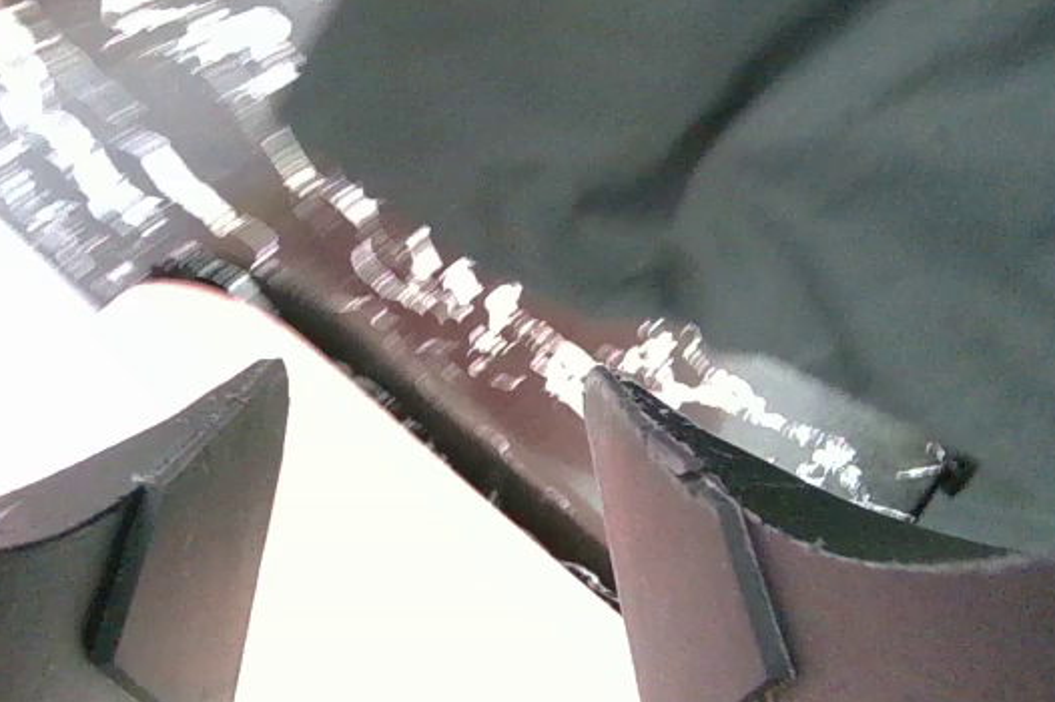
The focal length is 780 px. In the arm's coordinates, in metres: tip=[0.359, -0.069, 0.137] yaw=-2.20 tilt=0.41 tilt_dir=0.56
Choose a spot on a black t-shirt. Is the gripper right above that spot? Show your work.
Black t-shirt: at (721, 59)
Going straight down, the gripper lands at: (594, 91)
Error right in the image ≈ 0.034 m
Error up in the image ≈ 0.018 m
Image right, in the arm's axes = (cos(yaw), sin(yaw)) = (cos(-2.20), sin(-2.20)) = (-0.589, -0.808)
Image up, in the arm's axes = (-sin(yaw), cos(yaw)) = (0.808, -0.589)
Move = error right * image right + error up * image up = 0.034 * (-0.589, -0.808) + 0.018 * (0.808, -0.589) = (-0.005, -0.038) m
New position = tip + move = (0.359, -0.069) + (-0.005, -0.038) = (0.354, -0.107) m
Distance to move = sqrt((-0.005)^2 + (-0.038)^2) = 0.038 m
Lined up (within 0.02 m)? 0.038 >= 0.02, so no
